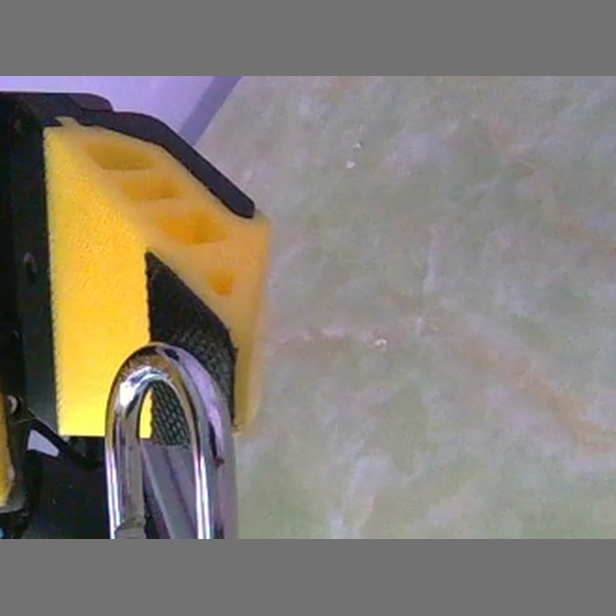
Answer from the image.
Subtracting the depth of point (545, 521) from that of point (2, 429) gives -6.9 inches.
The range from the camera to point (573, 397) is 10.2 inches.
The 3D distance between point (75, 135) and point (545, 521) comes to 7.7 inches.
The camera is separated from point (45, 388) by 5.6 inches.
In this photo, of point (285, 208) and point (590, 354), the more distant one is point (285, 208).
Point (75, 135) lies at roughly 5.0 inches from the camera.
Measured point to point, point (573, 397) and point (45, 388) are 7.3 inches apart.
